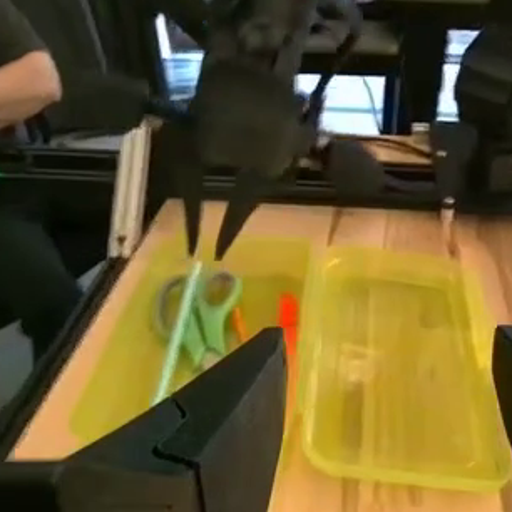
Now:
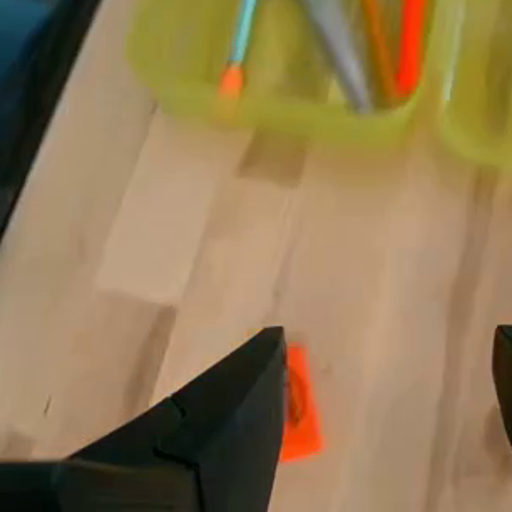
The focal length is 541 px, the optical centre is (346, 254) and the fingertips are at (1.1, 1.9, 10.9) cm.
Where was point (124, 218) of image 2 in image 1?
out of view
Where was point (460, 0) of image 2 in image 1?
[314, 363]
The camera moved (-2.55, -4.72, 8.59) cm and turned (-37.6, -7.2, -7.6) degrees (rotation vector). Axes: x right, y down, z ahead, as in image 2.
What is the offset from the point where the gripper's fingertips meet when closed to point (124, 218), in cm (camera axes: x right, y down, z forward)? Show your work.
Same point in image 1: out of view, so can't triangulate
Depth ≈ 26.3 cm
Right of the camera = (x - centre x) · depth / focal length = (124 - 346) · 26.3 / 541 = -10.8 cm
Down from the camera = (y - centre y) · depth / focal length = (218 - 254) · 26.3 / 541 = -1.8 cm
Offset = (right, down, depth) - fingertips = (-10.8, -1.8, 26.3) - (1.1, 1.9, 10.9) = (-11.9, -3.7, 15.4) cm
Between the fingers? no
